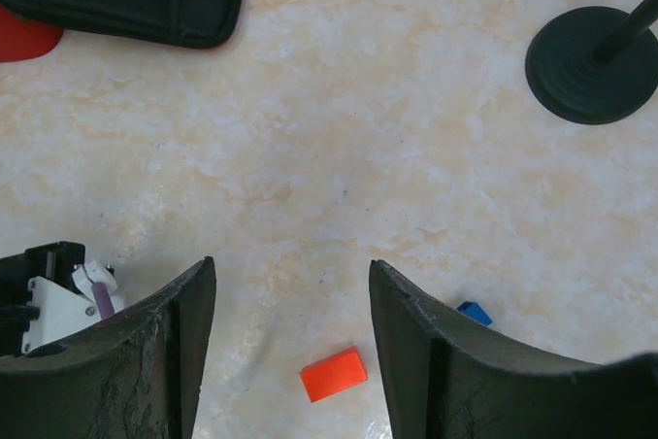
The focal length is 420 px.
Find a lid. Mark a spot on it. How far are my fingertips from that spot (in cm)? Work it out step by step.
Where the fingertips would meet: pixel (291, 266), depth ≈ 14.9 cm
Lid: pixel (175, 9), depth ≈ 40.8 cm
Forward = object depth - fingertip depth = 40.8 - 14.9 = 25.9 cm
Right of the fingertips ≈ -12.1 cm
Down from the fingertips ≈ -21.6 cm
Distance = √(forward² + right² + down²) = √(25.9² + (-12.1)² + (-21.6)²) = 35.8 cm
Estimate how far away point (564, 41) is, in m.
0.377
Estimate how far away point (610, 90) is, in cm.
36.4
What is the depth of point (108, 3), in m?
0.391
